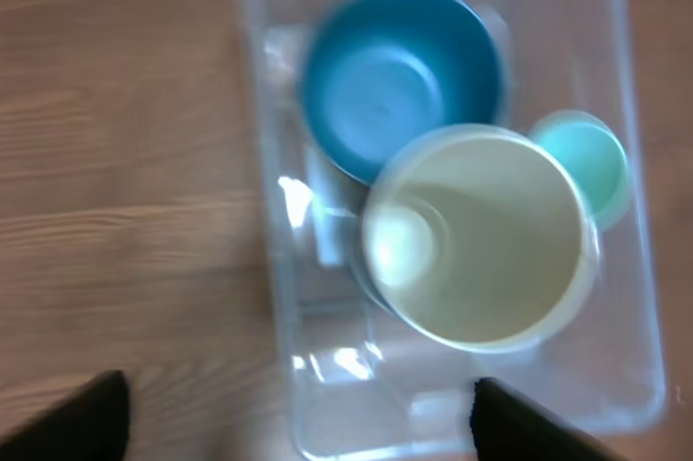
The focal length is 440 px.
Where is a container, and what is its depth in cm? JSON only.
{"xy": [378, 382], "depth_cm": 43.7}
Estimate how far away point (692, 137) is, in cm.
45.7
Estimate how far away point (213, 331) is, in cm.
43.6
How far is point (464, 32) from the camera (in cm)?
36.0
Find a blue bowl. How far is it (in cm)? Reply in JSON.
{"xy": [402, 67], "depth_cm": 40.8}
